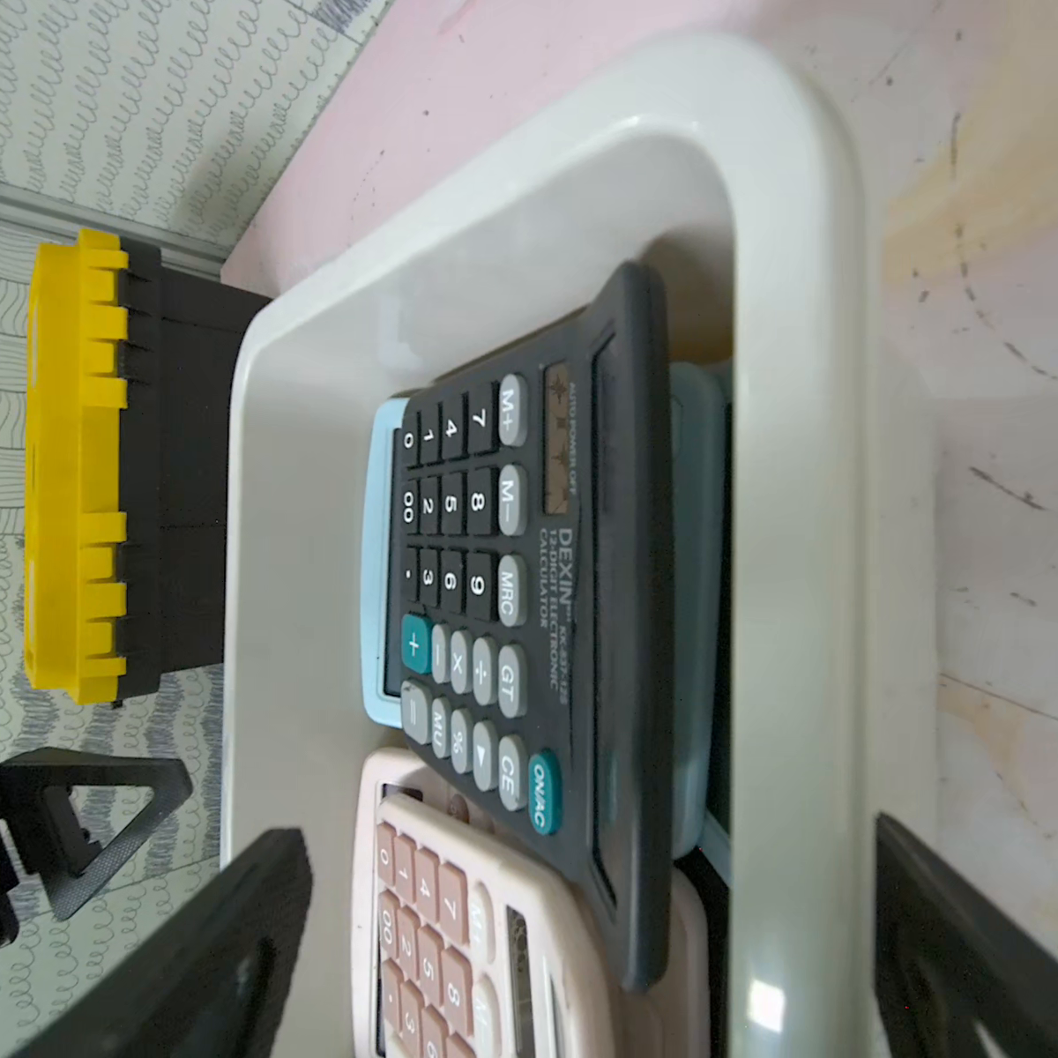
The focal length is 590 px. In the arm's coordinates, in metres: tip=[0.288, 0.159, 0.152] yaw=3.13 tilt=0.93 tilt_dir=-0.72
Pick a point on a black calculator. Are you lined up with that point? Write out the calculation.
Black calculator: pixel (529, 614)
Going straight down, the gripper lands at: (606, 840)
Error right in the image: about -0.028 m
Error up in the image: about 0.034 m
Image right, in the arm's axes = (cos(yaw), sin(yaw)) = (cos(3.13), sin(3.13)) = (-1.000, 0.012)
Image up, in the arm's axes = (-sin(yaw), cos(yaw)) = (-0.012, -1.000)
Move = error right * image right + error up * image up = -0.028 * (-1.000, 0.012) + 0.034 * (-0.012, -1.000) = (0.028, -0.034) m
New position = tip + move = (0.288, 0.159) + (0.028, -0.034) = (0.316, 0.125) m
Distance to move = sqrt(0.028^2 + (-0.034)^2) = 0.044 m
Lined up (within 0.02 m)? 0.044 >= 0.02, so no
